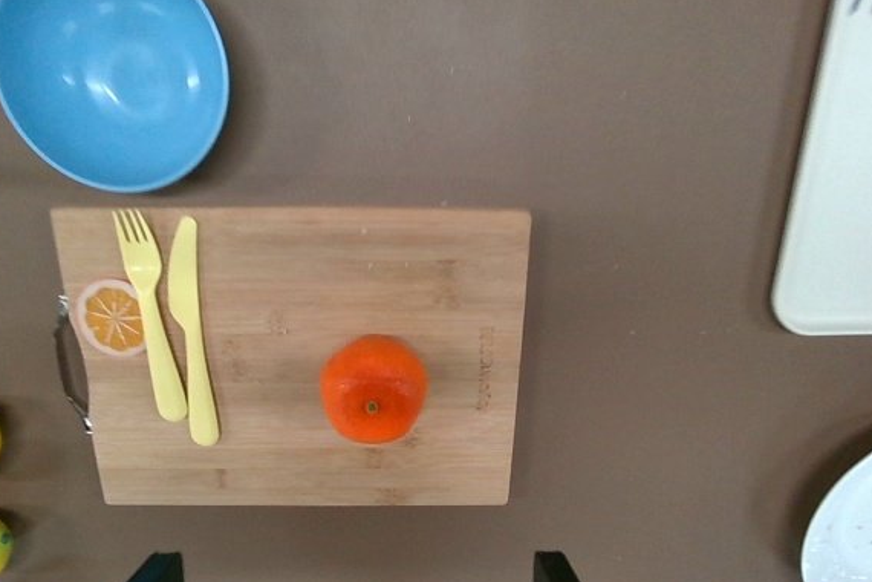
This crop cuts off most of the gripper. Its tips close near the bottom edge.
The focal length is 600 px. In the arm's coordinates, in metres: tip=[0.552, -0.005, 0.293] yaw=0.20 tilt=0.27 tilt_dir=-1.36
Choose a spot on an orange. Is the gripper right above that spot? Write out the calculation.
Orange: pixel (372, 389)
Spot straight below the gripper: (380, 291)
Error right in the image ≈ -0.005 m
Error up in the image ≈ -0.051 m
Image right, in the arm's axes = (cos(yaw), sin(yaw)) = (cos(0.20), sin(0.20)) = (0.980, 0.199)
Image up, in the arm's axes = (-sin(yaw), cos(yaw)) = (-0.199, 0.980)
Move = error right × image right + error up × image up = -0.005 × (0.980, 0.199) + (-0.051) × (-0.199, 0.980) = (0.005, -0.051) m
Target = tip + move = (0.552, -0.005) + (0.005, -0.051) = (0.557, -0.056) m
Distance to move = √(0.005² + (-0.051)²) = 0.051 m
Lined up (within 0.02 m)? 0.051 ≥ 0.02, so no
